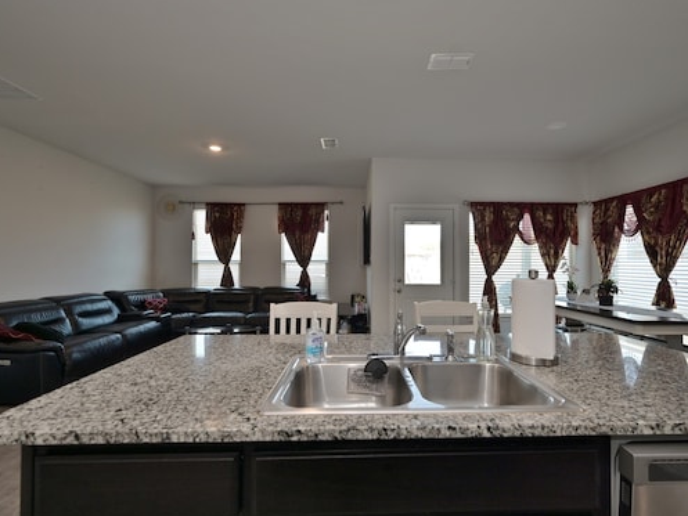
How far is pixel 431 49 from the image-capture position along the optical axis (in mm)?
2242

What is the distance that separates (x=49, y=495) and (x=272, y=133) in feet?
11.4

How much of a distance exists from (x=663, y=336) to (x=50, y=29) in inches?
180

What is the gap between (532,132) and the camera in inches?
143

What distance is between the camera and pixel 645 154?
12.1 ft

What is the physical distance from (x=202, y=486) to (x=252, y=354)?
2.23ft

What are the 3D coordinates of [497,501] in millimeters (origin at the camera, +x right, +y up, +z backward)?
(374, -589, -832)

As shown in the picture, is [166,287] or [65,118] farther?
[166,287]

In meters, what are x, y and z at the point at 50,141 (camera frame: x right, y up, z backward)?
(-3.26, 1.30, -4.26)

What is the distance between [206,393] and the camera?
105 centimetres

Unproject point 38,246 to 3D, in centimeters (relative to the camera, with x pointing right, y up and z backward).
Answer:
(-338, 12, -423)

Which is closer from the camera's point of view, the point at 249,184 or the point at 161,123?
the point at 161,123

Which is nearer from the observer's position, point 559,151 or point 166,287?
point 559,151

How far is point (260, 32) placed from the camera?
2154 mm

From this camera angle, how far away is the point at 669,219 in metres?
3.30

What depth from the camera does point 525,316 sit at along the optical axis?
1293 mm

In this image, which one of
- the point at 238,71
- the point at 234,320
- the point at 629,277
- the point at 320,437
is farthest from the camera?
the point at 234,320

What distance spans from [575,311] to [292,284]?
170 inches

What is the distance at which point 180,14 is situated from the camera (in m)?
2.03

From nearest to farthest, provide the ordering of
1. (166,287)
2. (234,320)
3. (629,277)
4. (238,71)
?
(238,71), (629,277), (234,320), (166,287)

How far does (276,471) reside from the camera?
0.84 metres

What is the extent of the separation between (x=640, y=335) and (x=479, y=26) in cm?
263

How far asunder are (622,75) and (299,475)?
3.25 m
